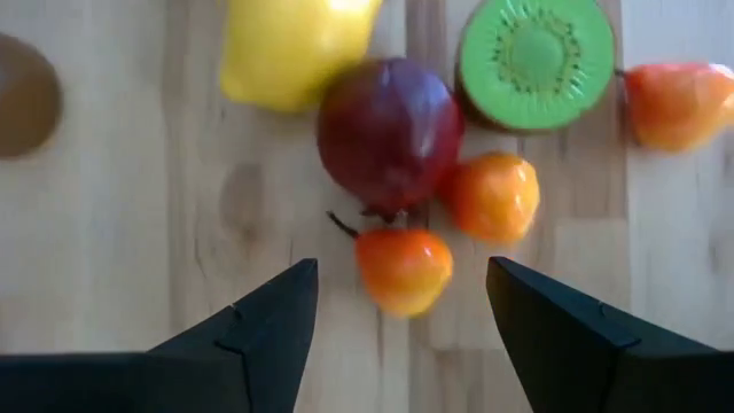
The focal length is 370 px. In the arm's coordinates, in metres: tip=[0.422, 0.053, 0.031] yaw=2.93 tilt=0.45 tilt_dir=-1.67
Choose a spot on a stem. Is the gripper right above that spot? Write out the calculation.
Stem: at (350, 231)
Spot straight below the gripper: (409, 267)
Gap right in the picture ≈ -0.022 m
Gap up in the picture ≈ 0.013 m
Picture right, in the arm's axes = (cos(yaw), sin(yaw)) = (cos(2.93), sin(2.93)) = (-0.978, 0.210)
Picture up, in the arm's axes = (-sin(yaw), cos(yaw)) = (-0.210, -0.978)
Move = gap right × picture right + gap up × picture up = -0.022 × (-0.978, 0.210) + 0.013 × (-0.210, -0.978) = (0.019, -0.017) m
Target = tip + move = (0.422, 0.053) + (0.019, -0.017) = (0.441, 0.036) m
Distance to move = √(0.019² + (-0.017)²) = 0.025 m
Lined up (within 0.02 m)? 0.025 ≥ 0.02, so no
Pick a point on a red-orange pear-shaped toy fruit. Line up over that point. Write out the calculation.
Red-orange pear-shaped toy fruit: at (679, 93)
Spot straight below the gripper: (409, 267)
Gap right in the picture ≈ 0.092 m
Gap up in the picture ≈ 0.059 m
Picture right, in the arm's axes = (cos(yaw), sin(yaw)) = (cos(2.93), sin(2.93)) = (-0.978, 0.210)
Picture up, in the arm's axes = (-sin(yaw), cos(yaw)) = (-0.210, -0.978)
Move = gap right × picture right + gap up × picture up = 0.092 × (-0.978, 0.210) + 0.059 × (-0.210, -0.978) = (-0.102, -0.038) m
Target = tip + move = (0.422, 0.053) + (-0.102, -0.038) = (0.320, 0.015) m
Distance to move = √((-0.102)² + (-0.038)²) = 0.109 m
Lined up to begin with (within 0.02 m)? 0.109 ≥ 0.02, so no
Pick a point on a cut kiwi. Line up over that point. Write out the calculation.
Cut kiwi: at (536, 53)
Spot straight below the gripper: (409, 267)
Gap right in the picture ≈ 0.040 m
Gap up in the picture ≈ 0.068 m
Picture right, in the arm's axes = (cos(yaw), sin(yaw)) = (cos(2.93), sin(2.93)) = (-0.978, 0.210)
Picture up, in the arm's axes = (-sin(yaw), cos(yaw)) = (-0.210, -0.978)
Move = gap right × picture right + gap up × picture up = 0.040 × (-0.978, 0.210) + 0.068 × (-0.210, -0.978) = (-0.053, -0.058) m
Target = tip + move = (0.422, 0.053) + (-0.053, -0.058) = (0.369, -0.005) m
Distance to move = √((-0.053)² + (-0.058)²) = 0.079 m
Lined up to begin with (within 0.02 m)? 0.079 ≥ 0.02, so no
